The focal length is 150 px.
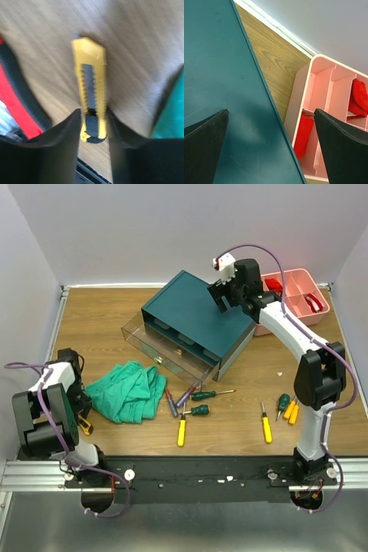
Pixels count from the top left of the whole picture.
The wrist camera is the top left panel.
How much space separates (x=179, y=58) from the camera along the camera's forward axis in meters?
0.10

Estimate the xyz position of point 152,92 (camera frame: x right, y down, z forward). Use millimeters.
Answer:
(49, 0, 120)

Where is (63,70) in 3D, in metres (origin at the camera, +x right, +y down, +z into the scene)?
(-0.025, -0.019, 0.134)

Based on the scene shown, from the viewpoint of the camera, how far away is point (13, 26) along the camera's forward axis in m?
0.12

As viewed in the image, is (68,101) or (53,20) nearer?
(53,20)

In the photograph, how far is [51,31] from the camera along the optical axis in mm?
113

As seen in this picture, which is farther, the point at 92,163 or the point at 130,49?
the point at 92,163

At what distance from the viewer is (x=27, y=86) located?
0.520 feet

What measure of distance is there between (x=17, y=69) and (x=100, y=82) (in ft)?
0.27

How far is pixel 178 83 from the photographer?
0.328 ft

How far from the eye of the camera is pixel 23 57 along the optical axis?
140 millimetres

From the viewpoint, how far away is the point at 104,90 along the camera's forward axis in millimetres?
125

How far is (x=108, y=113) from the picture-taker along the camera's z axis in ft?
0.43

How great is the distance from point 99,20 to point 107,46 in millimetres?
18

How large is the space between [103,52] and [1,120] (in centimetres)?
22.1

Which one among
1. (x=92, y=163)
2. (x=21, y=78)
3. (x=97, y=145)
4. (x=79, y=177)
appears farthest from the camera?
(x=79, y=177)

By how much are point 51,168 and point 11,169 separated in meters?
0.02
